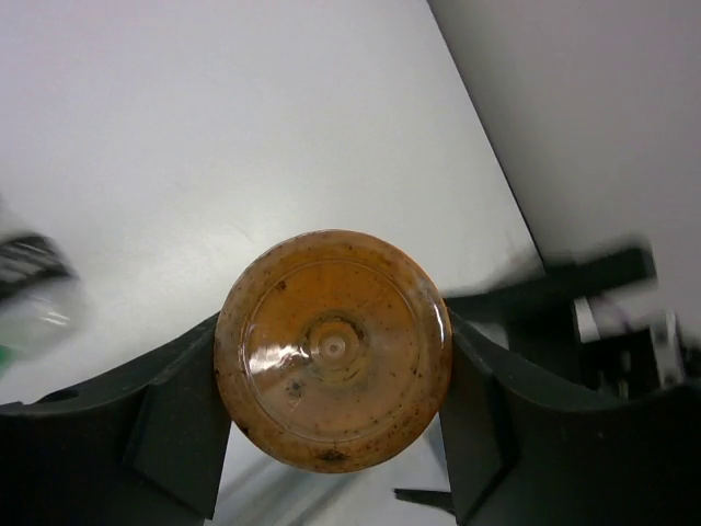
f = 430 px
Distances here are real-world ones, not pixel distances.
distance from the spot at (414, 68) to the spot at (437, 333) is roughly 0.58 m
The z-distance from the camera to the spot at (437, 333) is 0.11 m.
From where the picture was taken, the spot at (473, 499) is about 0.09 m away.
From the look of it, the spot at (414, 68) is 0.60 m from the camera.
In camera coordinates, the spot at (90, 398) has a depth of 0.07 m.
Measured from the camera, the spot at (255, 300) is 0.11 m away.
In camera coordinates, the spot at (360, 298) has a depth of 0.11 m.
